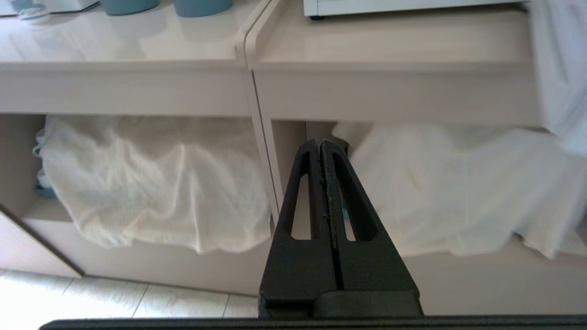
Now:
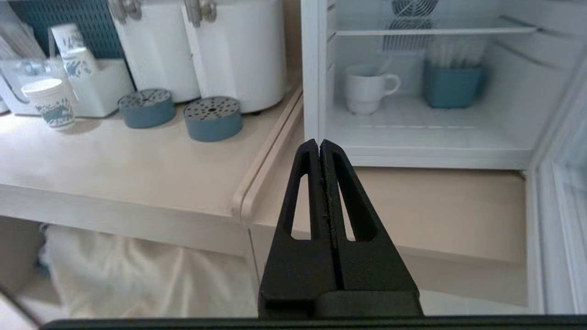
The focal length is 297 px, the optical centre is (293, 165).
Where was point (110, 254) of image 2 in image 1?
[111, 163]
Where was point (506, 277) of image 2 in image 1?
[509, 86]
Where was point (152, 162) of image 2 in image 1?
[143, 35]
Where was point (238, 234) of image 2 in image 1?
[242, 84]
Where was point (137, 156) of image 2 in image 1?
[125, 33]
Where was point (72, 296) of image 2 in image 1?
[79, 211]
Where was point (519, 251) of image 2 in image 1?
[522, 55]
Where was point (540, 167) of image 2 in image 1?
out of view
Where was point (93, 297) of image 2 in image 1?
[100, 211]
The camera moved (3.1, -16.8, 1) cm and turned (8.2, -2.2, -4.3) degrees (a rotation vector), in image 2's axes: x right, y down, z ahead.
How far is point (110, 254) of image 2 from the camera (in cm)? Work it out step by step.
Match in image 1: (111, 163)
Lens distortion: small
Corrected for the turn = (111, 163) rotated by (-8.2, 2.2, 4.3) degrees = (124, 192)
Parallax in y = 192 - 254 = -62 px
Pixels from centre = 192 - 165 = 27 px
Depth = (focal length × move down - pixels from centre × move ahead) / parallax = (297 × (-16.8) - 27 × 1) / (-62) = (-4989.6 - 27) / (-62) = -5016.6 / (-62) = 80.9 cm
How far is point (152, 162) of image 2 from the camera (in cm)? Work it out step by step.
Match in image 1: (143, 35)
Lens distortion: small
Corrected for the turn = (143, 35) rotated by (-8.2, 2.2, 4.3) degrees = (172, 75)
Parallax in y = 75 - 162 = -87 px
Pixels from centre = 75 - 165 = -90 px
Depth = (focal length × move down - pixels from centre × move ahead) / parallax = (297 × (-16.8) - (-90) × 1) / (-87) = (-4989.6 - (-90)) / (-87) = -4899.6 / (-87) = 56.3 cm
